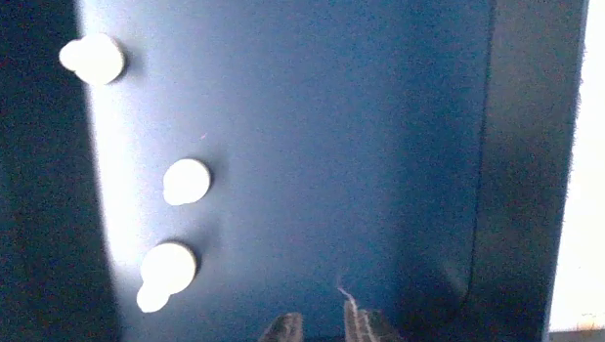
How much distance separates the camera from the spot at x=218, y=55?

15.9 cm.

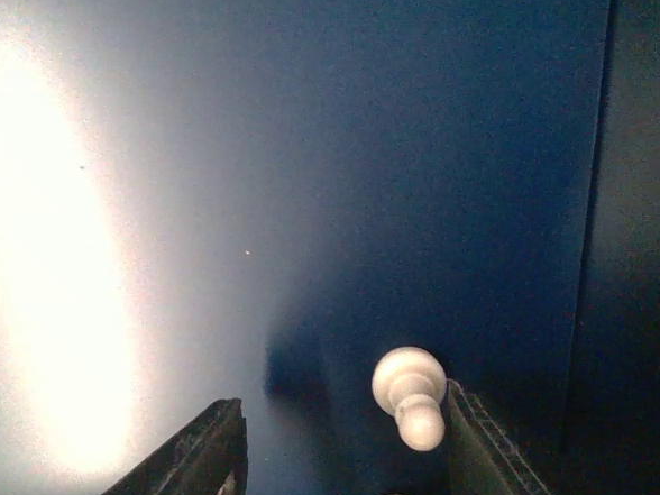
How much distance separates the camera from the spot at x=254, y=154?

9.8 cm.

